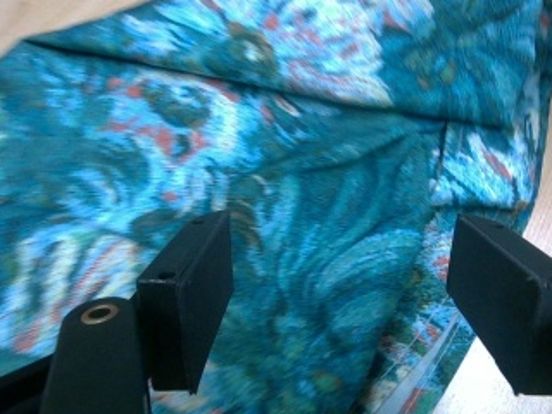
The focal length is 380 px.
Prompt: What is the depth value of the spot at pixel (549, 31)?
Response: 175 mm from the camera.

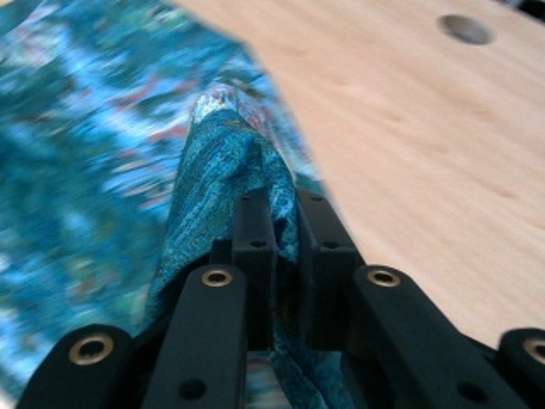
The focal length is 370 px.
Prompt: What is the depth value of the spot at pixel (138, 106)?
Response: 223 mm from the camera.

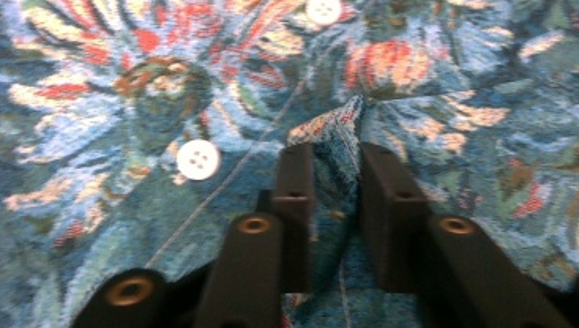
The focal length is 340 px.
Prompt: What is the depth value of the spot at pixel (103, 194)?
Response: 110 mm from the camera.

